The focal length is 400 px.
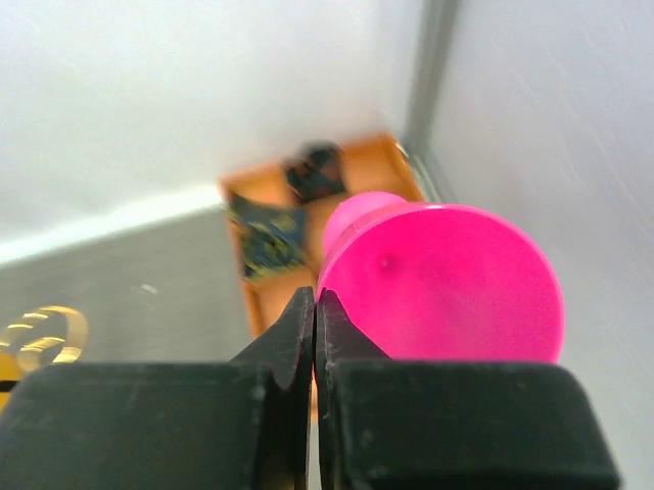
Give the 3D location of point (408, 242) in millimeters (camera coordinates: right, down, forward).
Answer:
(36, -3, 168)

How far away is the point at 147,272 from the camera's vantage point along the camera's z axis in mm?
577

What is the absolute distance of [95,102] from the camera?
0.443 metres

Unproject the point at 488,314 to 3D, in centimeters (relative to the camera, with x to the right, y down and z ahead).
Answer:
(6.5, 2.5, 15.5)

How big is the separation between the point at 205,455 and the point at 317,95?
530mm

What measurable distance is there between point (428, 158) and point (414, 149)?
0.029m

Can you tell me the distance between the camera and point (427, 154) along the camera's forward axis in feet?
2.011

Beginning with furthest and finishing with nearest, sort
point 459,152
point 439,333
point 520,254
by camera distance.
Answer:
point 459,152 > point 439,333 > point 520,254

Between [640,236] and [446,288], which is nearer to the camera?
[446,288]

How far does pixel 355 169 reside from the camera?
0.603 meters

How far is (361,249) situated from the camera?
174 millimetres

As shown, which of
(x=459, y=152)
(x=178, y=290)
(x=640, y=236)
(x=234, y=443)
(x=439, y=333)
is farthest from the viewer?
(x=178, y=290)

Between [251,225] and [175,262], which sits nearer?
[251,225]

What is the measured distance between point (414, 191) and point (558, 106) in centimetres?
23.6

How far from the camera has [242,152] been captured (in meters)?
0.571

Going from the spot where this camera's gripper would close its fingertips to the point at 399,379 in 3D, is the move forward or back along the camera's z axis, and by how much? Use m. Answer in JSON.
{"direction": "back", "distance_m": 0.116}

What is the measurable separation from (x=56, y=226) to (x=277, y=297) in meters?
0.367

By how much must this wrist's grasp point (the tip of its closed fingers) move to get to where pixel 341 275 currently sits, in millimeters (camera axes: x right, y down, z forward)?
(11, -7, 20)

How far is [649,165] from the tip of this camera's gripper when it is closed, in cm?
24.8

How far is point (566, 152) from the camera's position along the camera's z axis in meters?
0.324

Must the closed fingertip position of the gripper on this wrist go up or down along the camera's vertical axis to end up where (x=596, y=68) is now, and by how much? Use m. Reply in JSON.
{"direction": "up", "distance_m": 0.143}

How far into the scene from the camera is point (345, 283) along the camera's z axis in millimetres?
170

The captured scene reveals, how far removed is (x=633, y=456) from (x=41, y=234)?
30.66 inches

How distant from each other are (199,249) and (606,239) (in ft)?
1.593

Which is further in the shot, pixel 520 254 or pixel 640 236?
pixel 640 236

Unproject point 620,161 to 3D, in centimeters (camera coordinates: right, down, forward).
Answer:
(20.7, -6.1, 27.5)

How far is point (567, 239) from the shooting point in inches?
13.81
